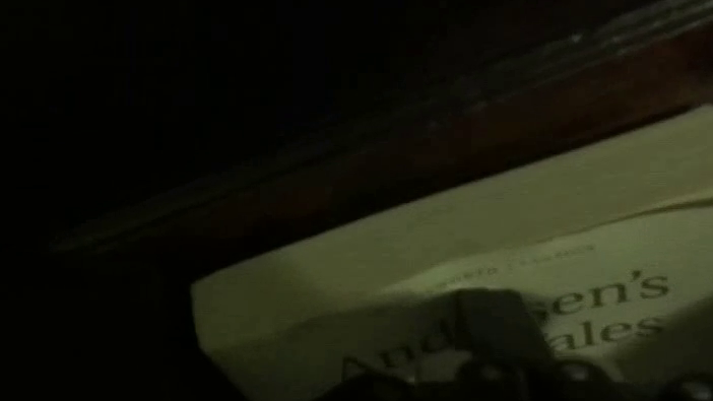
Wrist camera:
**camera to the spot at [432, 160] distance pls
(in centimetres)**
16.6

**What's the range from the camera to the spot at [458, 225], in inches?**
6.2

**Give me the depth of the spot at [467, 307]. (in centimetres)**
15.1

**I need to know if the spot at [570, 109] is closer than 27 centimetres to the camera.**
Yep.

